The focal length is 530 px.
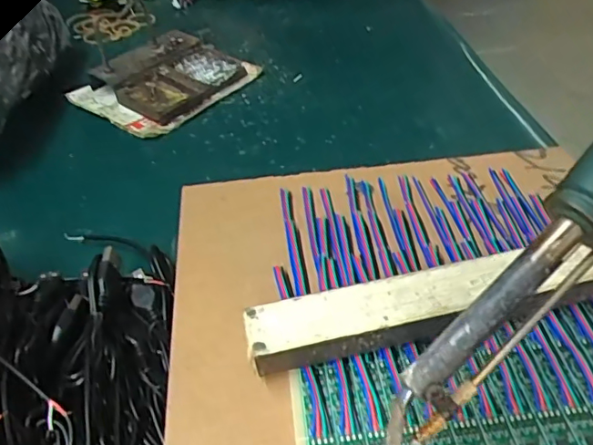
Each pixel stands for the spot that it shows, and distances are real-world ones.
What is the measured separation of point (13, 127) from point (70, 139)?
5.9 cm

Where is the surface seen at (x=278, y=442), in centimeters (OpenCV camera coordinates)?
(-0.8, 9.2, 22.3)

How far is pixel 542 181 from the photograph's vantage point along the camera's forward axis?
34.3 cm

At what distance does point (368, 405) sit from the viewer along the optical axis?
0.767 feet

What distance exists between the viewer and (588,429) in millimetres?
220

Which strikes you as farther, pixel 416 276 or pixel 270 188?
pixel 270 188

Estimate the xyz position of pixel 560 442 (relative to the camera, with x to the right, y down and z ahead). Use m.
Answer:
(0.107, 0.089, 0.216)

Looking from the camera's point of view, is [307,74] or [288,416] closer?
[288,416]

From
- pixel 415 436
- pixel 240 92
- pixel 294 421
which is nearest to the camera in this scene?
pixel 415 436

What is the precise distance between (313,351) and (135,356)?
4.19 inches

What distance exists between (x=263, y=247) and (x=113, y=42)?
0.41m

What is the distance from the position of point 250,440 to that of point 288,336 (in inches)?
1.82

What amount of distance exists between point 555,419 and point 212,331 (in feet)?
0.52

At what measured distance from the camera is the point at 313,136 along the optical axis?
449 millimetres

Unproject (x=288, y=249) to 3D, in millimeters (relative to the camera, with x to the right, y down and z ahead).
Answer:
(-5, 16, 309)

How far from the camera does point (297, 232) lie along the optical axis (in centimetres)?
32.2

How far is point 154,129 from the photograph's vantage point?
0.46m

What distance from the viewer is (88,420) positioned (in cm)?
24.1

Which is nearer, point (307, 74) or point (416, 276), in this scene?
point (416, 276)

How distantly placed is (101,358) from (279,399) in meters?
0.09

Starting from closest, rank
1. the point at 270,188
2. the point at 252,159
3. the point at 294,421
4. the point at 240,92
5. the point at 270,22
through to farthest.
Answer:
1. the point at 294,421
2. the point at 270,188
3. the point at 252,159
4. the point at 240,92
5. the point at 270,22

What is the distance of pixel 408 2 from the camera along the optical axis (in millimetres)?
646

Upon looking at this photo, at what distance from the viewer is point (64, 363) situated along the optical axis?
0.839 ft
